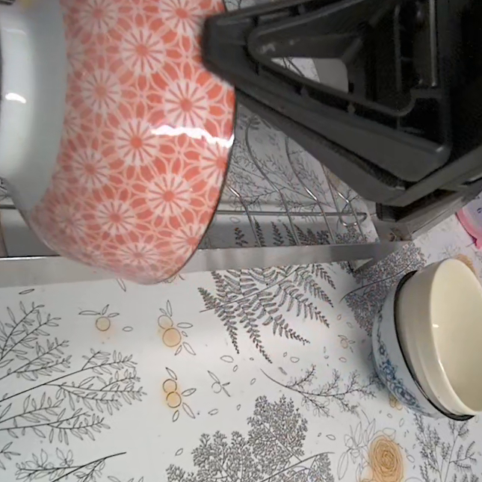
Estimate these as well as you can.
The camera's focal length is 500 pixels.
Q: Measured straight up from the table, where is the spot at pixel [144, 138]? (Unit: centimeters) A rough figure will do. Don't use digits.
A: Sixteen centimetres
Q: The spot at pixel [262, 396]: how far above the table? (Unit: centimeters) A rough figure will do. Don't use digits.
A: Zero centimetres
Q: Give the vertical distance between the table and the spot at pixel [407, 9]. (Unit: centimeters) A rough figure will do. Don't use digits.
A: Twenty-two centimetres
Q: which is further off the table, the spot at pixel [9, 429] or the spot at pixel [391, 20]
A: The spot at pixel [391, 20]
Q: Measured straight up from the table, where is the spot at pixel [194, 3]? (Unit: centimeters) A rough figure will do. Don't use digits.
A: Eighteen centimetres
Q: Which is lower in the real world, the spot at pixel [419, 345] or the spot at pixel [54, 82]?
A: The spot at pixel [419, 345]
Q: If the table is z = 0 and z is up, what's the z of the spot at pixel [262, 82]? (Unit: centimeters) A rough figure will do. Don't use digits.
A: Eighteen centimetres
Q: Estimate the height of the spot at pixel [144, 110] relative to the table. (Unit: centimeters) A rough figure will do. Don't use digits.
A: Seventeen centimetres
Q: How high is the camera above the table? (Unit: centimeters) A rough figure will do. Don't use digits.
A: Twenty-seven centimetres
